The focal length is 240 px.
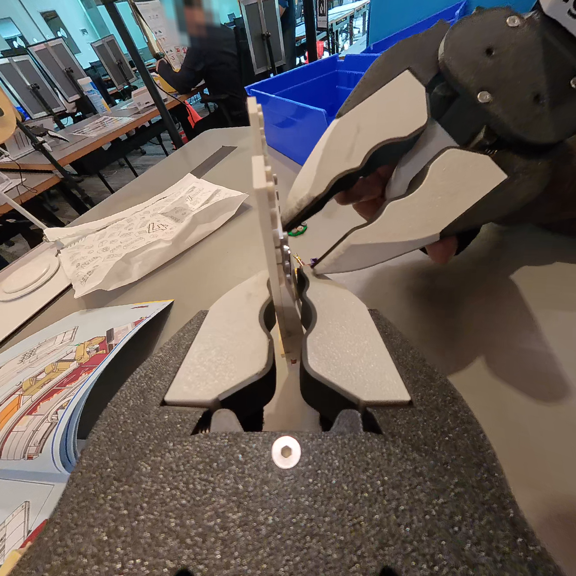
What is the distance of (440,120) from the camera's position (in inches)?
4.85

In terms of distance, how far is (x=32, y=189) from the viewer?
1.134 metres

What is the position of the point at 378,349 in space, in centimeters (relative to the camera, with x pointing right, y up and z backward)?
(2.9, -2.0, -7.8)

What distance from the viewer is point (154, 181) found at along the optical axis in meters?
0.517

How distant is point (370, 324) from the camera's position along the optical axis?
0.287 ft

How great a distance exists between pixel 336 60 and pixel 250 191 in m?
0.353

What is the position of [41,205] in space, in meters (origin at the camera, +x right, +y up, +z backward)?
(-1.292, 0.432, -1.268)

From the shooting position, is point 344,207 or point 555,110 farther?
point 344,207

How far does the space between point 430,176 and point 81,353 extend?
0.272 m

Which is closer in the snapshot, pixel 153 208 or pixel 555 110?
pixel 555 110

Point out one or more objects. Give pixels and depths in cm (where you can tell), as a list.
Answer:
- booklet (46,374): 18.6 cm
- blue bin (299,103)
- white bag (149,230): 37.1 cm

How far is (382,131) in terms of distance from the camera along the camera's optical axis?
0.360 ft

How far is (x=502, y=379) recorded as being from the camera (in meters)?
0.166

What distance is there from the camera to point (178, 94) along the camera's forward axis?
5.958 ft

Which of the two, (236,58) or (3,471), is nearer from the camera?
(3,471)

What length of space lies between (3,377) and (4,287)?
0.788 ft

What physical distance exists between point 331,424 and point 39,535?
15.4 cm

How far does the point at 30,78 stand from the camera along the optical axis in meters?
1.638
